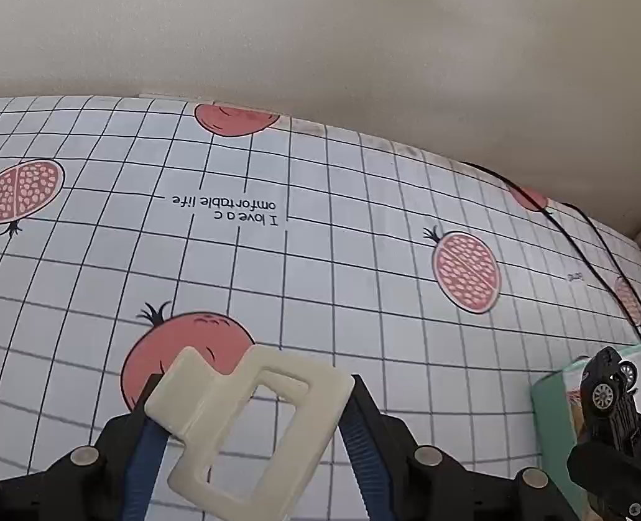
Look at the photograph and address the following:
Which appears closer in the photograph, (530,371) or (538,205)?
(530,371)

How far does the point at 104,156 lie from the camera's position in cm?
23.6

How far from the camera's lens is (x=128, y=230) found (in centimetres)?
20.8

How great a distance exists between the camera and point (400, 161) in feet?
1.021

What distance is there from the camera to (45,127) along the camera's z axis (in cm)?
23.8

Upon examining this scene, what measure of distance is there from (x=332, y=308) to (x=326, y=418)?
0.123 metres

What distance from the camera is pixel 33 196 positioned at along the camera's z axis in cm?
20.2

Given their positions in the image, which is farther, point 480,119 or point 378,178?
point 480,119

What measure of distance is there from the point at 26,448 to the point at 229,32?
1.180 feet

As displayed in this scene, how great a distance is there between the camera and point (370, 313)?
0.222 meters

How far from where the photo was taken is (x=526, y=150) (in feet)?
1.347

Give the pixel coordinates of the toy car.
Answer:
[612, 406]

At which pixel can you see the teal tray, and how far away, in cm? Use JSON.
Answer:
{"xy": [549, 419], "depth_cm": 20.1}

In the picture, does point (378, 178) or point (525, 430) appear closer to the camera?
point (525, 430)

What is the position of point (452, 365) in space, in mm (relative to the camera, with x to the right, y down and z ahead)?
(83, 62, 219)

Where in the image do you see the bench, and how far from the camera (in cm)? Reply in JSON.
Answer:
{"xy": [5, 307], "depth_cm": 15.8}

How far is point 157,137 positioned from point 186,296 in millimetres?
139

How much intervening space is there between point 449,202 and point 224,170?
0.589 ft

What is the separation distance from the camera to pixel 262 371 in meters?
0.104

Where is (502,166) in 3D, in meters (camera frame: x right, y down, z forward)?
(0.232, -0.119, 0.433)

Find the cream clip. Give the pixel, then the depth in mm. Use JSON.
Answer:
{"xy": [248, 434], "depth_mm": 165}
